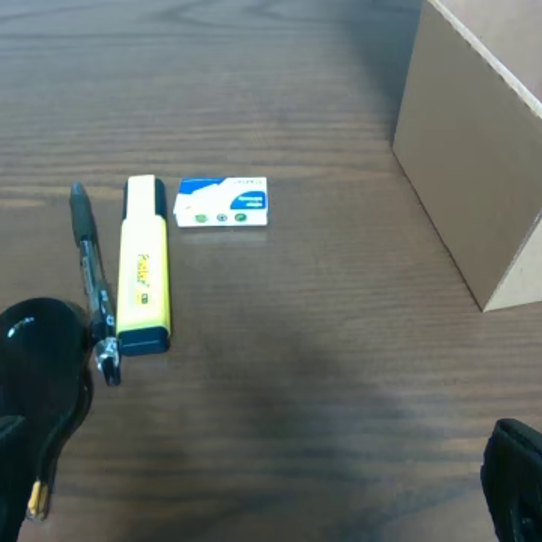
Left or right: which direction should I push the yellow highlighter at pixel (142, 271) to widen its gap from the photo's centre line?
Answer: left
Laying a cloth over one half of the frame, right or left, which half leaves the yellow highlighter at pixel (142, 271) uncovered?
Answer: right
